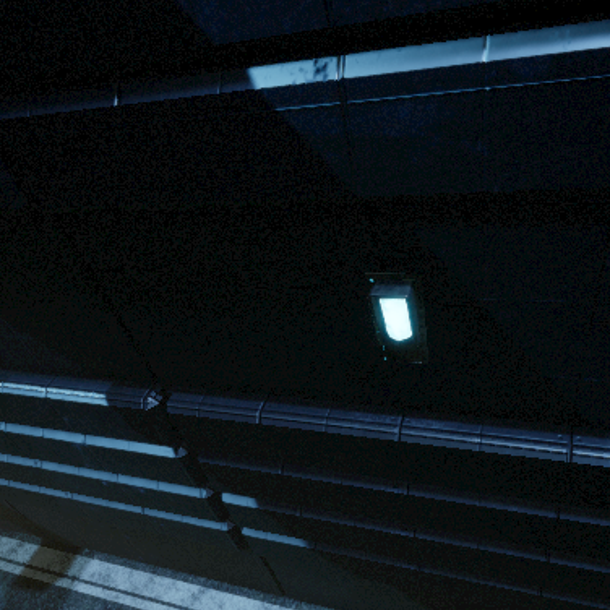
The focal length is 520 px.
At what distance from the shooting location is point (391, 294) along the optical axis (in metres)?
3.79

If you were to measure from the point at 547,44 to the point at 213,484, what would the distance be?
594 cm

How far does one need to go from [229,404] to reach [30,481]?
540 cm

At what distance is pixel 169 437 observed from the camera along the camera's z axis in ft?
20.6

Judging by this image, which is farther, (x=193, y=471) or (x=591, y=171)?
(x=193, y=471)

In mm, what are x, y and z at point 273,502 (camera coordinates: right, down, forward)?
(-420, 2652, 6648)

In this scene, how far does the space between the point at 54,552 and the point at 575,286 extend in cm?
1246

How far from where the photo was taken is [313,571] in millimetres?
8115

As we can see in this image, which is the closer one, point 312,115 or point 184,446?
point 312,115

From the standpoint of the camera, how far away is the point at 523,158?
9.52ft

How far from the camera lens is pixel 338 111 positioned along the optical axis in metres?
3.10

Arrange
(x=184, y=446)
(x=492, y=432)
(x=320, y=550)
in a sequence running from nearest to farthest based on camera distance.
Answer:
(x=492, y=432), (x=184, y=446), (x=320, y=550)

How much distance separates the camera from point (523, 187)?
299cm

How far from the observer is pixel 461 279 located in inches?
147

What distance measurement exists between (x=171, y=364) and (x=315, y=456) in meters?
1.84

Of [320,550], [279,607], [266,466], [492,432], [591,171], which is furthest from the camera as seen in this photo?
[279,607]

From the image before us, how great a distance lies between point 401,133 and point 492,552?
483 cm

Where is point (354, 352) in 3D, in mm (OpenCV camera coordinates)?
(444, 450, 4571)

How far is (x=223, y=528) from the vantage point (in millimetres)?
7601

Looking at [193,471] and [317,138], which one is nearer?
[317,138]

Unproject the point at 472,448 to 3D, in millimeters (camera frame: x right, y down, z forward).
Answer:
(1540, 1330, 4548)

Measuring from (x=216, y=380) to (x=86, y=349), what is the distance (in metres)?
1.60

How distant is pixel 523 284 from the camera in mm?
3602
